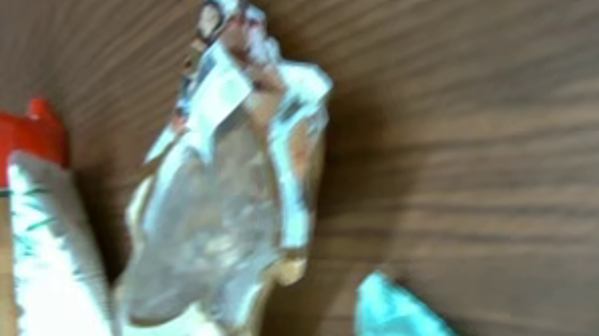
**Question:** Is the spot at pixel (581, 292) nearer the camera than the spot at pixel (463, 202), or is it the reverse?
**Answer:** the spot at pixel (581, 292)

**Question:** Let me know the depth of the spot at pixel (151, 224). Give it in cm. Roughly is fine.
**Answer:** roughly 31cm

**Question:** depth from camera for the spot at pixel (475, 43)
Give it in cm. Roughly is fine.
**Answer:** roughly 22cm

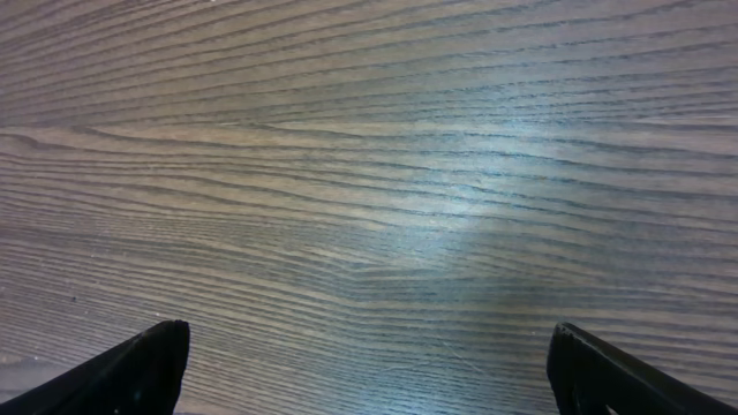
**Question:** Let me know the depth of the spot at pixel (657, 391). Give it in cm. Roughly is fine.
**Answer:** roughly 6cm

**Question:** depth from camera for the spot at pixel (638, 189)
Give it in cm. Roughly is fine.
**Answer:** roughly 16cm

